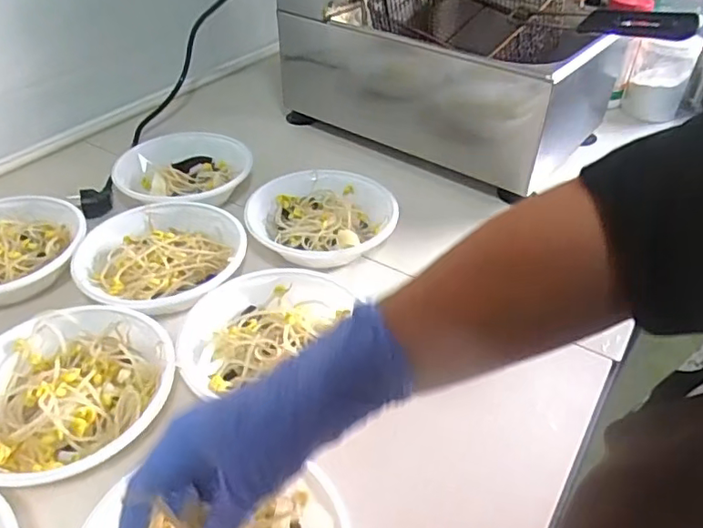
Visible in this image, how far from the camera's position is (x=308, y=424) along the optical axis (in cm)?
27.4

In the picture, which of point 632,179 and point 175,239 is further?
point 175,239

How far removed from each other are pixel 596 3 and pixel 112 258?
95.0cm

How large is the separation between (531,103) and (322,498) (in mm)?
647

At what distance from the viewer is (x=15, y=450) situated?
0.422 meters

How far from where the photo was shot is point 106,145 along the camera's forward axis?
931 mm

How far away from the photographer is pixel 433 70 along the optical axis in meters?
0.934

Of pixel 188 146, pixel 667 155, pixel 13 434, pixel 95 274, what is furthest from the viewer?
pixel 188 146

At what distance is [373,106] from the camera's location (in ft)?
3.211

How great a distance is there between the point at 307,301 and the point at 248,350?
8.3cm

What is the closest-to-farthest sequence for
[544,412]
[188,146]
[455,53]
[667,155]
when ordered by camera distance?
[667,155]
[544,412]
[455,53]
[188,146]

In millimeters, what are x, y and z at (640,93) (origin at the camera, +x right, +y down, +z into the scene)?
(482, -285, 938)

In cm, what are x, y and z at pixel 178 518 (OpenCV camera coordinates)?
(-9.2, 13.6, 30.0)

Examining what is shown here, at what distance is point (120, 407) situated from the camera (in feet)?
1.504

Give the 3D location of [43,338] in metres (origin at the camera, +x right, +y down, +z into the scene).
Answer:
(-0.278, 0.067, 0.507)

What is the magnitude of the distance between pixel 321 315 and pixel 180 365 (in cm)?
14.4

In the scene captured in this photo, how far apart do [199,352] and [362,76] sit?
27.95 inches

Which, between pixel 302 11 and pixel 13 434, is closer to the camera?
pixel 13 434

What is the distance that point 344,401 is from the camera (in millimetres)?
278

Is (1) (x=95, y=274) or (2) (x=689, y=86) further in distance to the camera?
(2) (x=689, y=86)

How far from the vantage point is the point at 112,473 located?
1.410ft

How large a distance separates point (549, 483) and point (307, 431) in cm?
26.5

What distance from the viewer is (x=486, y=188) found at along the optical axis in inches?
30.03
